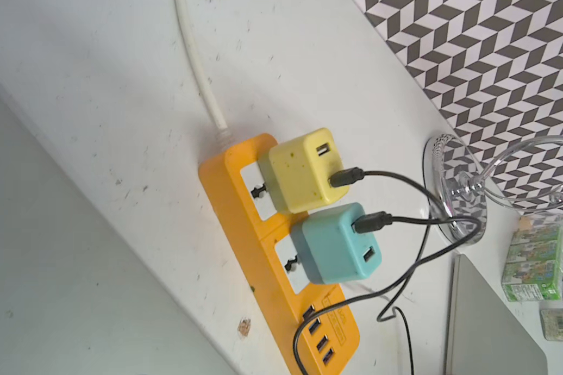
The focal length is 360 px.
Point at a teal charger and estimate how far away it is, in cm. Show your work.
Pixel: (339, 255)
Edge pixels: (299, 259), (373, 233)
Span in the image = √((373 - 299)² + (259 - 233)²) = 78 px
Real span ≈ 5.0 cm
Depth = focal length × real span / span in the image = 360 × 5.0 / 78 = 23.1 cm
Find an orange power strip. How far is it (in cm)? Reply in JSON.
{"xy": [288, 298], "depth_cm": 23.5}
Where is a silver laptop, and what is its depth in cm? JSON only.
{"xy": [495, 356], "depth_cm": 45.5}
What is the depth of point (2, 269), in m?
0.161
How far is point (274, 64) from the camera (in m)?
0.341
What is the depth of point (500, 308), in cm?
49.8
